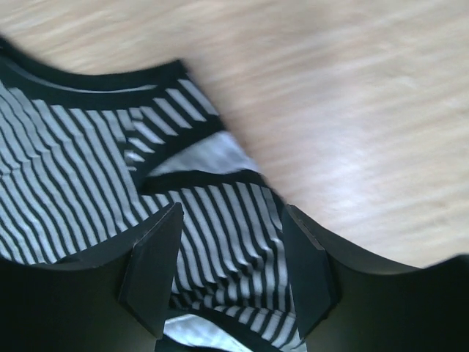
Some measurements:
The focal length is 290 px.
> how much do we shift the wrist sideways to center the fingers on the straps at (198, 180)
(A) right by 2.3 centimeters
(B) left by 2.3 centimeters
(B) left by 2.3 centimeters
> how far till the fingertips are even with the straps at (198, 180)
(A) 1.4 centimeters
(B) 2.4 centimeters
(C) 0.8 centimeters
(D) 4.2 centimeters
(D) 4.2 centimeters
